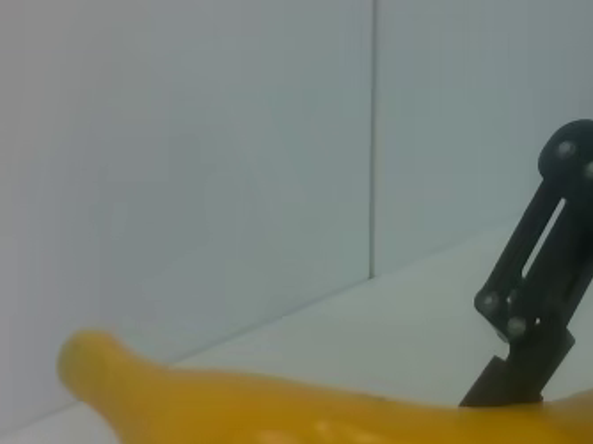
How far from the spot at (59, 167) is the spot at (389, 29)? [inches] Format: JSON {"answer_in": 9.7}
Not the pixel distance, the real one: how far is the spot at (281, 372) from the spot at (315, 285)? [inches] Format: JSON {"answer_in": 3.9}
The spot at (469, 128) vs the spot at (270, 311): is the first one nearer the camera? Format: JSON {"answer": false}
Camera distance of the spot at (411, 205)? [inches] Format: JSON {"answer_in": 27.3}
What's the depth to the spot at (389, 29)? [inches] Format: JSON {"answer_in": 25.1}
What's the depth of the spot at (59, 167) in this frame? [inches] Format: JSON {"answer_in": 18.5}
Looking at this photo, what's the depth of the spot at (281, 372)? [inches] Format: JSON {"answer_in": 21.4}
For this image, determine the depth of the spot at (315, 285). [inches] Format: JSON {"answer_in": 24.8}
